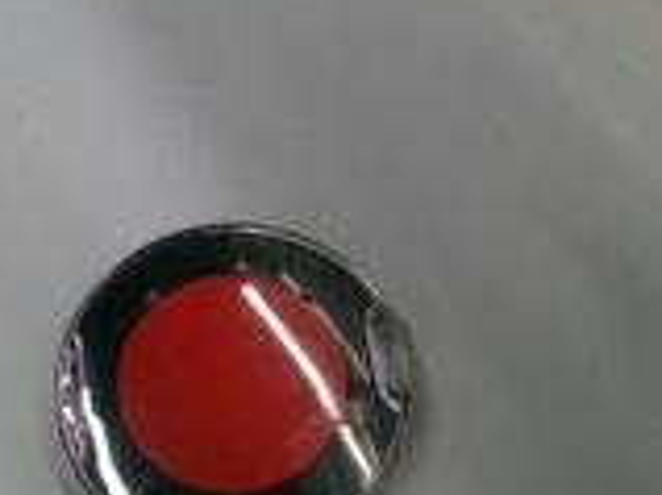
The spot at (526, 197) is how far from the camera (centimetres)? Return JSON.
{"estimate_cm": 19.0}
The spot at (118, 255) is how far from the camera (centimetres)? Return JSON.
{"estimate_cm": 17.7}
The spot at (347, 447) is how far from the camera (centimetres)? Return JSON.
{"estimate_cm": 15.5}
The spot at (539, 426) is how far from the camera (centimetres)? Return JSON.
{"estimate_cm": 16.7}
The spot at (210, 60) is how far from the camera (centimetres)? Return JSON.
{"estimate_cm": 20.3}
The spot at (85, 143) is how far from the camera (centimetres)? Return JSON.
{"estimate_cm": 19.0}
